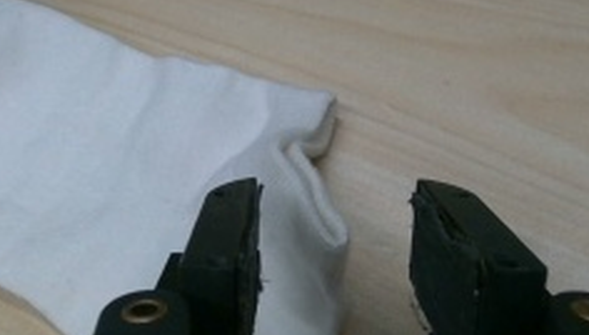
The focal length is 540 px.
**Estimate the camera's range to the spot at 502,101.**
14.6 cm

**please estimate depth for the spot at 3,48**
17.8 cm

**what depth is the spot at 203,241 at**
7.8 cm

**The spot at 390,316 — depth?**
12.2 cm

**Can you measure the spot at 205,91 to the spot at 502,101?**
8.2 cm

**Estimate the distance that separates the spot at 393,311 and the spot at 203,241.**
6.1 cm

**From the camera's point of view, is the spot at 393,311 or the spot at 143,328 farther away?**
The spot at 393,311

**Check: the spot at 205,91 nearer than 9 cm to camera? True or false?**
False

